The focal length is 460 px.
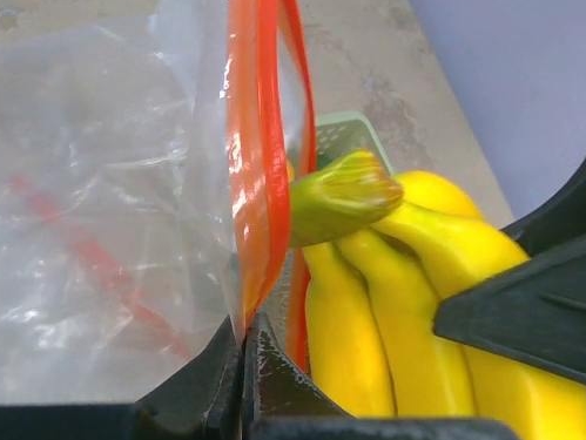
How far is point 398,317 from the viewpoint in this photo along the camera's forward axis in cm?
18.0

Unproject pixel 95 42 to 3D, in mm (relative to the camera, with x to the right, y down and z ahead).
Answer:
(-194, -174, 448)

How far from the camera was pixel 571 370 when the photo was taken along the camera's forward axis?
14.7cm

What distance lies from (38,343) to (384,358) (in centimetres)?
27.5

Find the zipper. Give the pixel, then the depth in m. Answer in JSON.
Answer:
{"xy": [257, 136], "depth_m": 0.129}

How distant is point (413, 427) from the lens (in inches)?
1.27

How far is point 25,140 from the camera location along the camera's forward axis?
38.0cm

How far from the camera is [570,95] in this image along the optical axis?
603 mm

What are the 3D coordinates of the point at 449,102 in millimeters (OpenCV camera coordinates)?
(224, -168, 674)

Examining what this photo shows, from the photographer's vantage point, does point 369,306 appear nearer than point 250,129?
No

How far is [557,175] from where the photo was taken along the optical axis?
0.63 m

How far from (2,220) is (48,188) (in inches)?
1.74

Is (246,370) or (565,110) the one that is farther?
(565,110)

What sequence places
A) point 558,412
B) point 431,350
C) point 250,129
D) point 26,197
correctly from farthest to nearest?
point 26,197, point 431,350, point 558,412, point 250,129

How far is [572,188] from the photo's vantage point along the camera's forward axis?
0.23m

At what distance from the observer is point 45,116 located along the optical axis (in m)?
0.39

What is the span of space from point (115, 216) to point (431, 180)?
28.1cm

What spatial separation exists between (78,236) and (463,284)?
31.4cm
